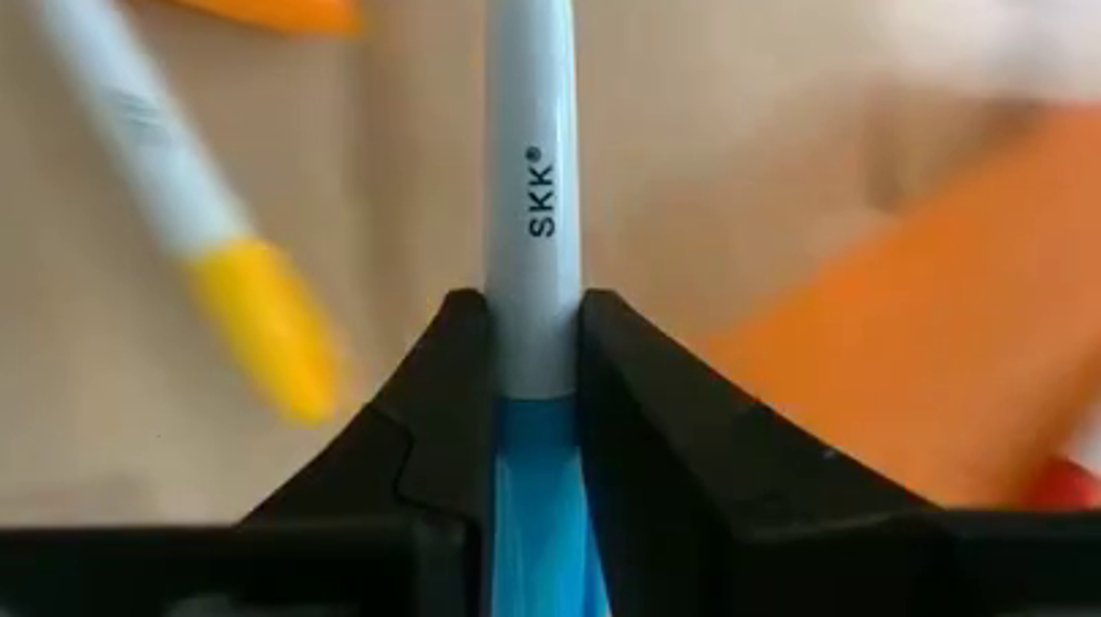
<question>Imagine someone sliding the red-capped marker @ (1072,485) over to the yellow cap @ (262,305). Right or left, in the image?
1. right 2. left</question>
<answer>2.</answer>
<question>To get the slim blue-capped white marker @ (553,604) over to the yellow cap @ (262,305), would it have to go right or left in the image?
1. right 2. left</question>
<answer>2.</answer>
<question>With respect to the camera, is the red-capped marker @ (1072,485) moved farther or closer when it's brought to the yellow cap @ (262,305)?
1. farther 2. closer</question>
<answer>2.</answer>
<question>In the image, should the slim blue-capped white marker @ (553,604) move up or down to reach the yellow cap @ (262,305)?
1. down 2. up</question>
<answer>2.</answer>
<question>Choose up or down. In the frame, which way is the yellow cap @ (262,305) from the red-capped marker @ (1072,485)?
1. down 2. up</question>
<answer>2.</answer>
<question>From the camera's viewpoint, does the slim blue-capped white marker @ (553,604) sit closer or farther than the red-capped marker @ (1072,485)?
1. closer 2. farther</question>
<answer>1.</answer>
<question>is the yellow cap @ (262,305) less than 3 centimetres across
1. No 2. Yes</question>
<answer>2.</answer>
